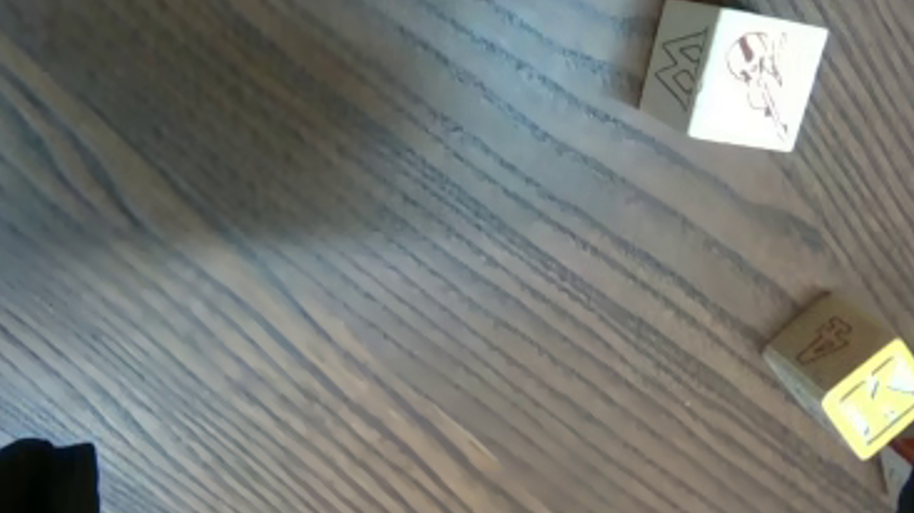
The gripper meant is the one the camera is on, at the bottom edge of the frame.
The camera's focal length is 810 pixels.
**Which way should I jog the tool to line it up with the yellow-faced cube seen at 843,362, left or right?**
right

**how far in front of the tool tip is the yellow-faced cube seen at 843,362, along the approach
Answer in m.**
0.115 m

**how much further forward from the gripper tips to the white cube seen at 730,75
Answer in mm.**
110 mm

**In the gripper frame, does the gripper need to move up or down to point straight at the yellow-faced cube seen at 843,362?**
down

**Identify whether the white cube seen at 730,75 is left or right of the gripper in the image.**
right

